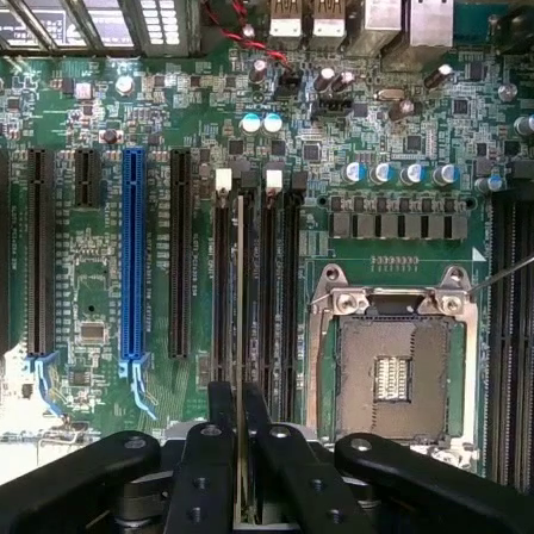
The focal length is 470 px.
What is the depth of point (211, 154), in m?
0.209
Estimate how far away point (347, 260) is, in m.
0.209
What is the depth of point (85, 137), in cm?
20.9
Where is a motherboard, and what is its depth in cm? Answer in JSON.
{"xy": [93, 355], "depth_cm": 21.1}
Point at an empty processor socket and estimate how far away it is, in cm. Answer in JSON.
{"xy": [395, 373], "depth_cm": 21.0}
